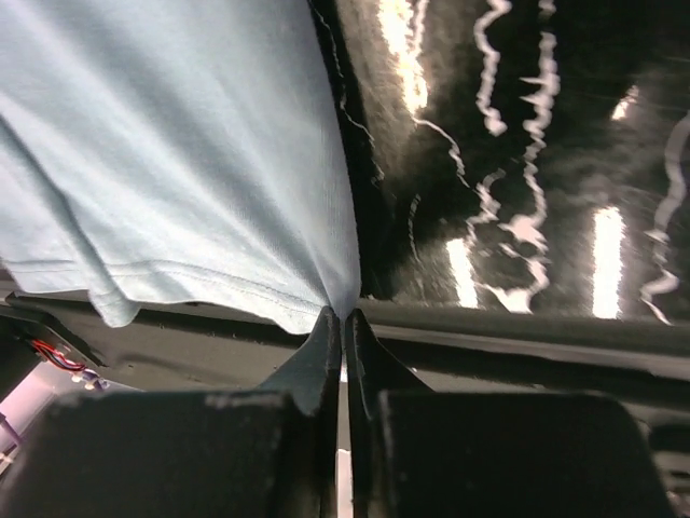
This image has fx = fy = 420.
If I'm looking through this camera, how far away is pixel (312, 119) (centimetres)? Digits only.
11.3
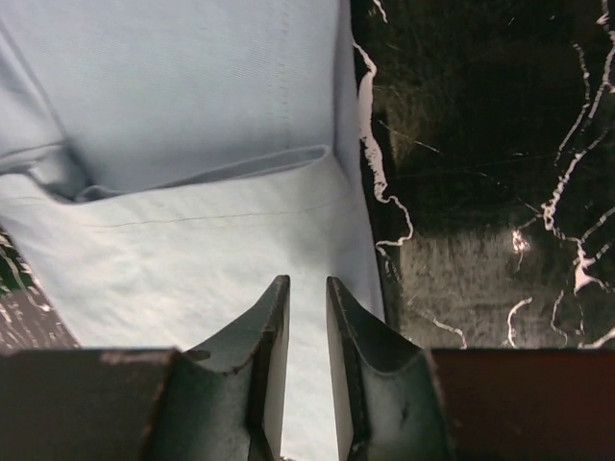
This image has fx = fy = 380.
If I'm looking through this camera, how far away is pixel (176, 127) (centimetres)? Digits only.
16.7
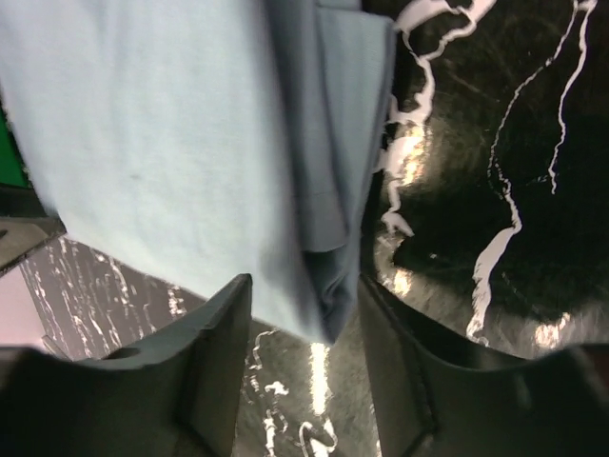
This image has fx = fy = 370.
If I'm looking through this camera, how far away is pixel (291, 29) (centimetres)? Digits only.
12.7
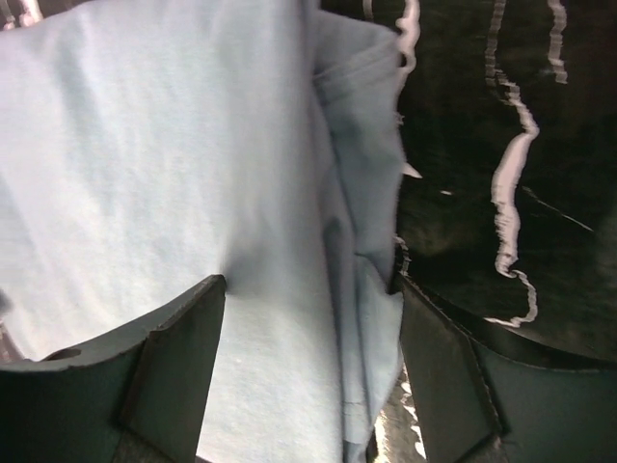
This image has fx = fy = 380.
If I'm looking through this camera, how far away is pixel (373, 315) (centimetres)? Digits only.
14.9
